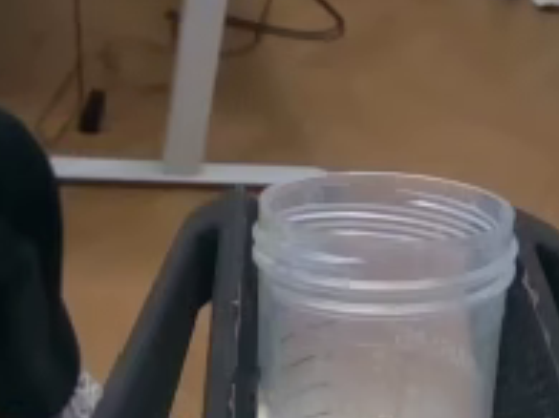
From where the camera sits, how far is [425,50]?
2384mm

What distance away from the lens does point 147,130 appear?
1.881m

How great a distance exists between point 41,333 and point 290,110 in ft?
3.776

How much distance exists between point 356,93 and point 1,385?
1329 millimetres

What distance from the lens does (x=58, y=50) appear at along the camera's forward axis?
6.808ft

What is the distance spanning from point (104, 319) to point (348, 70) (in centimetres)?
103.6

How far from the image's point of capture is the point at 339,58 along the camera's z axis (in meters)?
2.255

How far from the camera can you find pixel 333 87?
84.02 inches

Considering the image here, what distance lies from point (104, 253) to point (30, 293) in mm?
670

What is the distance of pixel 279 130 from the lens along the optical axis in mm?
1943

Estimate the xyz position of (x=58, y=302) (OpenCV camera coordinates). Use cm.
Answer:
(-22.9, 9.8, 97.1)

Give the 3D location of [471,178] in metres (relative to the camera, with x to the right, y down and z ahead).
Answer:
(0.399, -0.060, 1.926)

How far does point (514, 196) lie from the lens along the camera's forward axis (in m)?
1.904

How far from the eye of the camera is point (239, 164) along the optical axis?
5.779ft

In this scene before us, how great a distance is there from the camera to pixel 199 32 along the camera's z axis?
1.522m

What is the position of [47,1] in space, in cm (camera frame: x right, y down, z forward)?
(-54.4, -48.6, 223.9)
